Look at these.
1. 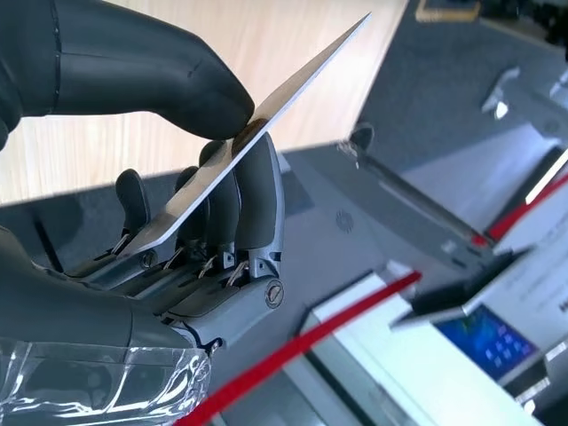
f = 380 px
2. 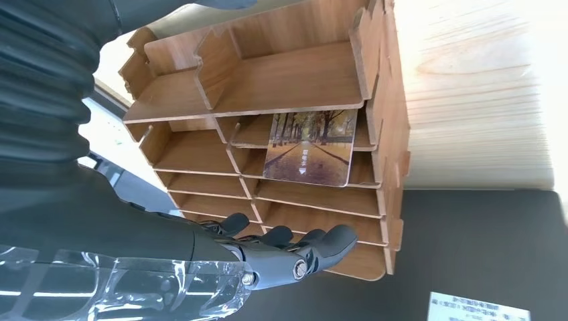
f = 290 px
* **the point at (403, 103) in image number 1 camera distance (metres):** 2.36
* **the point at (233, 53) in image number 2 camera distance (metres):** 0.22
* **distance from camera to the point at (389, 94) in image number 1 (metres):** 2.21
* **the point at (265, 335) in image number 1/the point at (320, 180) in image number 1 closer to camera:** point at (320, 180) in image number 1
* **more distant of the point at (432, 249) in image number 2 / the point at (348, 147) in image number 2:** point at (432, 249) in image number 2
